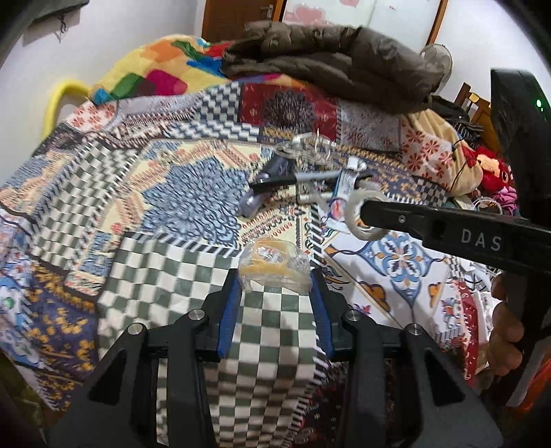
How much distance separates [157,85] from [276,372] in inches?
24.17

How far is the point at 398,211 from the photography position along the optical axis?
11.4cm

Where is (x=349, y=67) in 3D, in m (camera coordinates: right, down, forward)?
(0.148, -0.313, 0.324)

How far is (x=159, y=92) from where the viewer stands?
0.40 meters

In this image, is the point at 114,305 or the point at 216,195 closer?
the point at 114,305

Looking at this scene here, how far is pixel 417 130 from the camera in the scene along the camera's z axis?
1.345 ft

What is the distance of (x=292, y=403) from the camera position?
14.2 centimetres

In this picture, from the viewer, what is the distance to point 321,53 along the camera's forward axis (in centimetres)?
33.7

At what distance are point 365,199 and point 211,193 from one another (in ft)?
0.51

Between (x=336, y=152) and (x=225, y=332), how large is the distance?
0.31 m

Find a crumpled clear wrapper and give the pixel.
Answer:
[274, 264]

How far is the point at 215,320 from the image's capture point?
0.07m

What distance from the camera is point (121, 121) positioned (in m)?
0.38

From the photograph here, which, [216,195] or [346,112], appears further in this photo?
[346,112]

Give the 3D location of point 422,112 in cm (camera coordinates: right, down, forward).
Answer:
(43.4, -32.5, 45.1)

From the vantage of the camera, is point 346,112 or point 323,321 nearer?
point 323,321

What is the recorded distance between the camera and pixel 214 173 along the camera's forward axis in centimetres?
24.1

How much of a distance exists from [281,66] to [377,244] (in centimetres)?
40.1
